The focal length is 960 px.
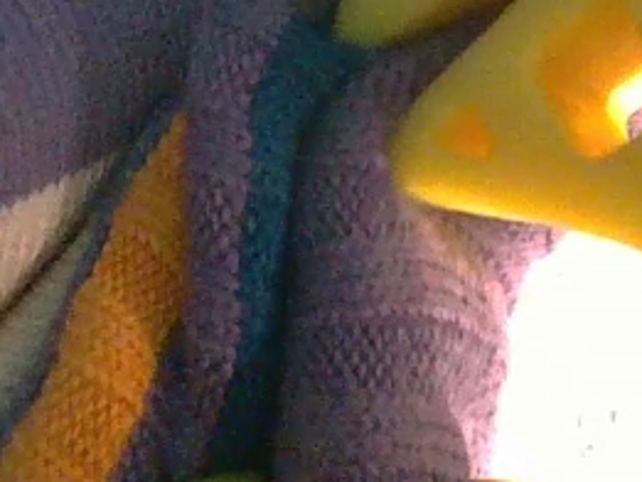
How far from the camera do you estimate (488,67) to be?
7.8 cm

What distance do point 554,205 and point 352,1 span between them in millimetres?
29

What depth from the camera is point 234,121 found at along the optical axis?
0.08m

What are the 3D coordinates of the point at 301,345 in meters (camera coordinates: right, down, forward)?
(-0.002, 0.009, 0.080)

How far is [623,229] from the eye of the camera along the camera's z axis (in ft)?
0.23

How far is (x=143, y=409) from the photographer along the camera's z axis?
81 mm

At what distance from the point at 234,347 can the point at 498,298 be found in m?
0.03

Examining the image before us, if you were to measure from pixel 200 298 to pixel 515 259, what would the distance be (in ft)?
0.10

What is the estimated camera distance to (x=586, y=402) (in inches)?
6.39

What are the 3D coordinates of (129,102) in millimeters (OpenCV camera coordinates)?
(-19, -14, 97)

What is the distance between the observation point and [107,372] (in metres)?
0.08

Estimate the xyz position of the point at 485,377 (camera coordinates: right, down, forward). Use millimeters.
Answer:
(15, 12, 88)

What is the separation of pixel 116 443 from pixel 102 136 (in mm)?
31

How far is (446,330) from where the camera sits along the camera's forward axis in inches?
3.19

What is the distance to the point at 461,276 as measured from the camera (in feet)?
0.28

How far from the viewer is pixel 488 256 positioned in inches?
3.51
